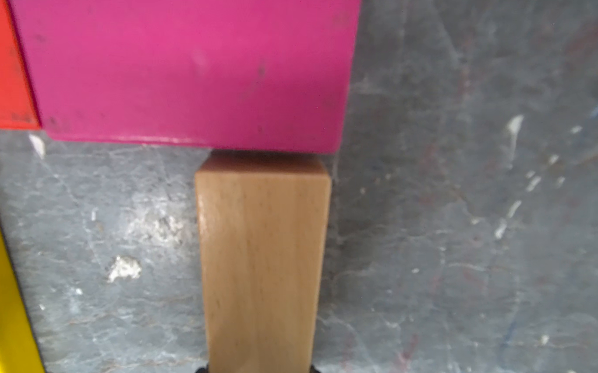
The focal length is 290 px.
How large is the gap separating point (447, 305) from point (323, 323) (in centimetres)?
3.8

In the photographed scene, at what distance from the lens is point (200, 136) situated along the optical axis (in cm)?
5.7

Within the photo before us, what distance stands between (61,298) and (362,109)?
10.4 cm

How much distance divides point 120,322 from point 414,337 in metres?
0.10

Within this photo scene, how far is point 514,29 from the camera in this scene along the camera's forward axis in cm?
7.0

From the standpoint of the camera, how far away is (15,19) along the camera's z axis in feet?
0.16

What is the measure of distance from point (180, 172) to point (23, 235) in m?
0.05

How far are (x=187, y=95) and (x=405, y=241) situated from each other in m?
0.07

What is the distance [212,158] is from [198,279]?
0.04 metres

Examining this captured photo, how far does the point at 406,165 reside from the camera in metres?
0.08

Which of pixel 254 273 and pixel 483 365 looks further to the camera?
pixel 483 365

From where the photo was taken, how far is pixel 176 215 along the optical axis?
0.256 feet

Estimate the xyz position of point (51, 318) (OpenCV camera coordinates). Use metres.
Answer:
(-0.083, 0.041, 0.086)

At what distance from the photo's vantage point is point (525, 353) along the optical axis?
10.3cm

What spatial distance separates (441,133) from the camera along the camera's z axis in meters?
0.08

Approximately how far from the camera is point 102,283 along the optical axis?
0.08 m

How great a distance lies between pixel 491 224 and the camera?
0.09m

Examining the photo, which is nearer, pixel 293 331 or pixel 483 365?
pixel 293 331

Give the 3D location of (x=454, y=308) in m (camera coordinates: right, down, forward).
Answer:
(0.047, 0.036, 0.095)

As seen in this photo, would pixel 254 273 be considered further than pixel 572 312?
No

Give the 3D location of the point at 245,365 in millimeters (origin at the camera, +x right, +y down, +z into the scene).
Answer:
(-15, 46, 76)
